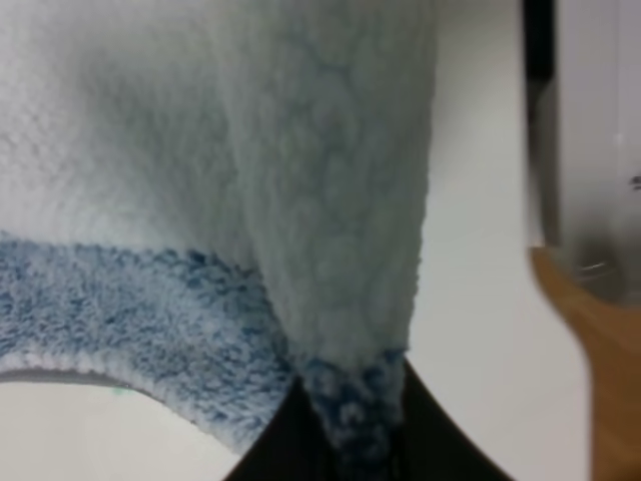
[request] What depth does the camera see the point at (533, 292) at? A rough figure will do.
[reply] around 235 millimeters
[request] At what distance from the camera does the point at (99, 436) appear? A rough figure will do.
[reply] around 237 millimeters
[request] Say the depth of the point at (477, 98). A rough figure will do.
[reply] around 209 millimeters
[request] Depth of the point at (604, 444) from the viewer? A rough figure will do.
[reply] around 260 millimeters
